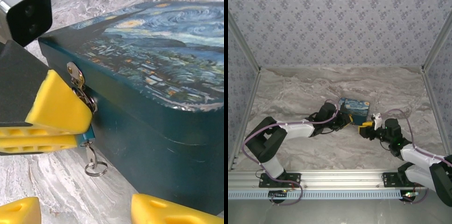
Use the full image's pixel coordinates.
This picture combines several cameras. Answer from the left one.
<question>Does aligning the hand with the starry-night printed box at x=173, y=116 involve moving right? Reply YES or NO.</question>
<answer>YES.</answer>
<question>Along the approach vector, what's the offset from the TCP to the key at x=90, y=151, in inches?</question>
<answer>Approximately 2.1 inches.</answer>
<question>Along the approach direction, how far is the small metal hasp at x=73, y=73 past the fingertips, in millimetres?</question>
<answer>Approximately 71 millimetres.</answer>
